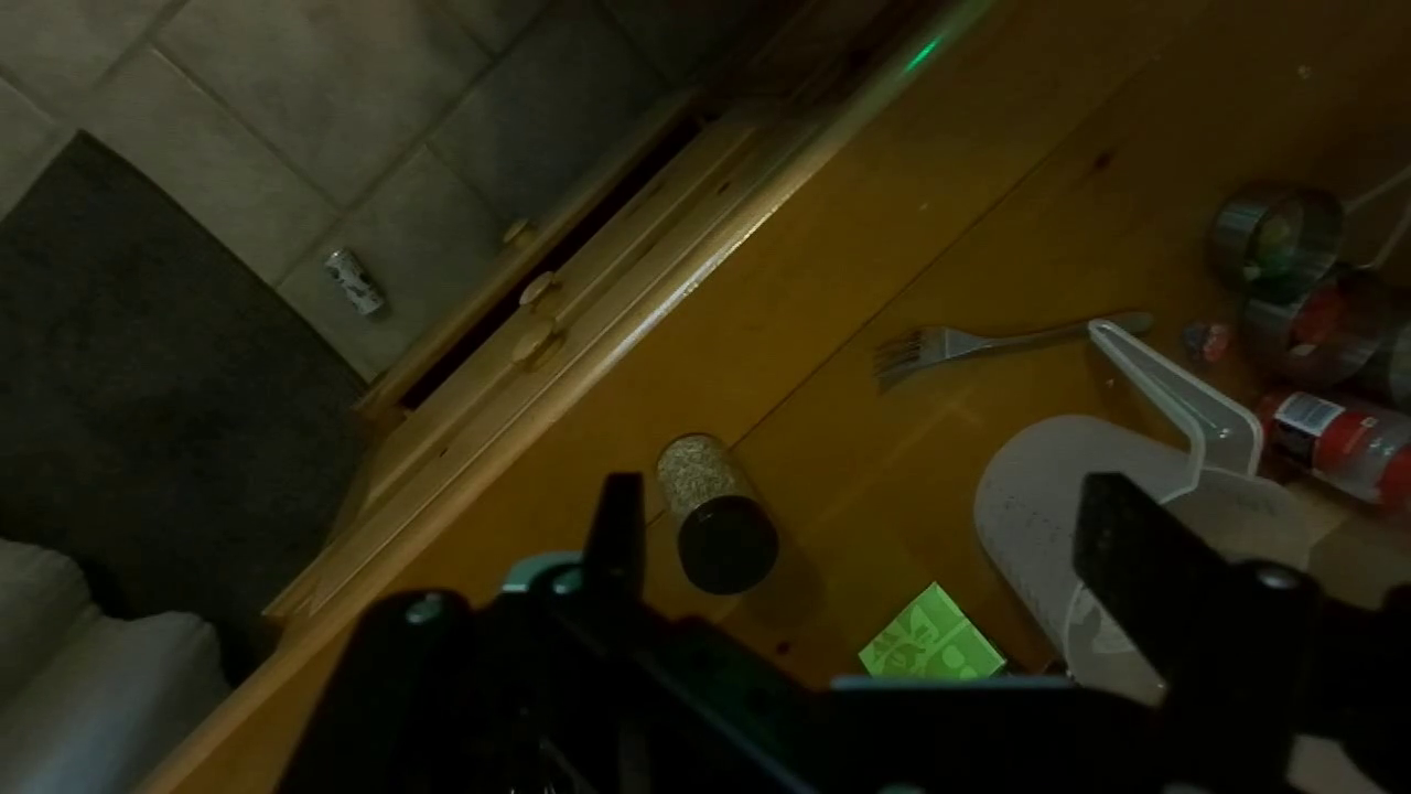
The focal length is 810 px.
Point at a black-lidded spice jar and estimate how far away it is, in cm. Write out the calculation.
Pixel: (728, 538)
Edge pixels: (678, 531), (753, 494)
Apparent size = sqrt((753 - 678)^2 + (531 - 494)^2) = 84 px
Real size ≈ 3.8 cm
Distance from the camera = focal length * real size / apparent size = 810 * 3.8 / 84 = 36.6 cm
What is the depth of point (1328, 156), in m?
0.463
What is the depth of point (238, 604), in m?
1.303
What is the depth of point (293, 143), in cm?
104.5
